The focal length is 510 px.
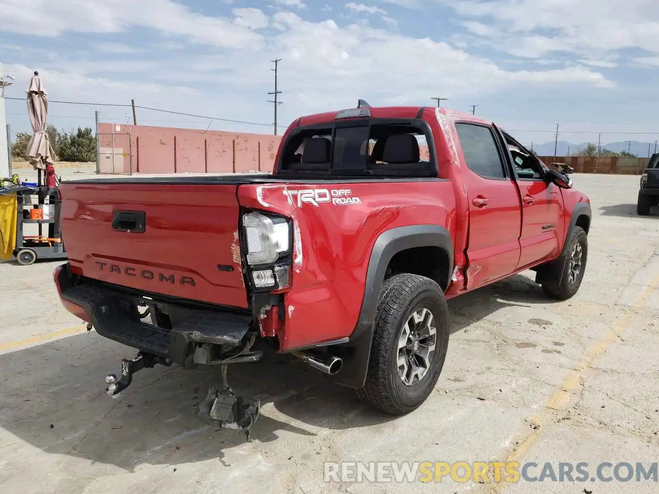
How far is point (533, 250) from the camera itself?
4886mm

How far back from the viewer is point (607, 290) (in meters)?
6.38

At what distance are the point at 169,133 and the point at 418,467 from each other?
31518 millimetres

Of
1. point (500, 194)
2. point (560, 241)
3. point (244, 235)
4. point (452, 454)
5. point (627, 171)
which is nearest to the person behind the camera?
point (244, 235)

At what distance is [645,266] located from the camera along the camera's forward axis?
7.70 m

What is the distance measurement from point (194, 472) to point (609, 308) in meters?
4.79

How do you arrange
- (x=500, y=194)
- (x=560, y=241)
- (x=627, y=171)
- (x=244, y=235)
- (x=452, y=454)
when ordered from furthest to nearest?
(x=627, y=171) → (x=560, y=241) → (x=500, y=194) → (x=452, y=454) → (x=244, y=235)

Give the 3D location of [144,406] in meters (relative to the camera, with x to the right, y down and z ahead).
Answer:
(-1.22, 1.06, 3.42)

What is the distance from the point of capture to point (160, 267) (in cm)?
276

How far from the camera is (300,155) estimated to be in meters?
4.90

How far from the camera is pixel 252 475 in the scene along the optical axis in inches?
105

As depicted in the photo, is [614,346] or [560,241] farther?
[560,241]

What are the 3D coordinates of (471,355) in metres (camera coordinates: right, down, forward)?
(1.18, 0.91, 4.28)

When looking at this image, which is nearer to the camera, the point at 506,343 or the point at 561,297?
the point at 506,343

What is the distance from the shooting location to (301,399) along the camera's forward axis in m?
3.51

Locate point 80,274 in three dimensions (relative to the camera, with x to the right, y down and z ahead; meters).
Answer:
(-1.63, 0.18, 3.38)

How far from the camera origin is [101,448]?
9.59ft

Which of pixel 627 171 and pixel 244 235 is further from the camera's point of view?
pixel 627 171

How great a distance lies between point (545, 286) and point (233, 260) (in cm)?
447

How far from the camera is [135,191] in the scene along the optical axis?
2.79 metres

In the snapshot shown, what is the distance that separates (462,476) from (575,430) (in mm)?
905

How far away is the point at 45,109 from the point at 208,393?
27.2 ft

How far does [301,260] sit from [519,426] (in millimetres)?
1791
